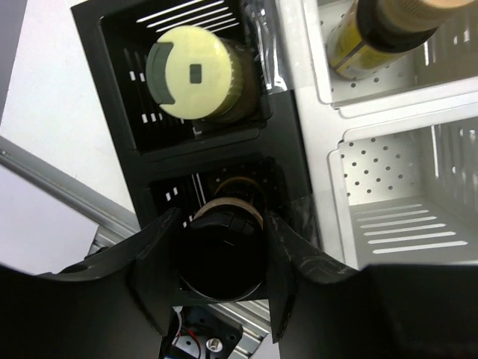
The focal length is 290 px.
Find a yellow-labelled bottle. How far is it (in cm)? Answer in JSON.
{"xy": [377, 34], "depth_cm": 12.7}
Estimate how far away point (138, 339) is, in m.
0.082
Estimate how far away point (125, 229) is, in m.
0.354
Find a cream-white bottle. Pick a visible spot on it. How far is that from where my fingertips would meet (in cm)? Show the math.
Where the fingertips would meet: pixel (222, 215), depth: about 14.9 cm
Cream-white bottle: pixel (196, 72), depth: about 15.2 cm
Forward = object depth - fingertip depth = 15.2 - 14.9 = 0.3 cm
Right of the fingertips: about -1.4 cm
Down from the fingertips: about -7.4 cm
Straight-line distance = sqrt(forward^2 + right^2 + down^2) = sqrt(0.3^2 + (-1.4)^2 + (-7.4)^2) = 7.5 cm
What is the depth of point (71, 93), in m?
0.314
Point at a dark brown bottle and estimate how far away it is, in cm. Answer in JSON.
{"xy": [224, 258], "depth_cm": 12.2}
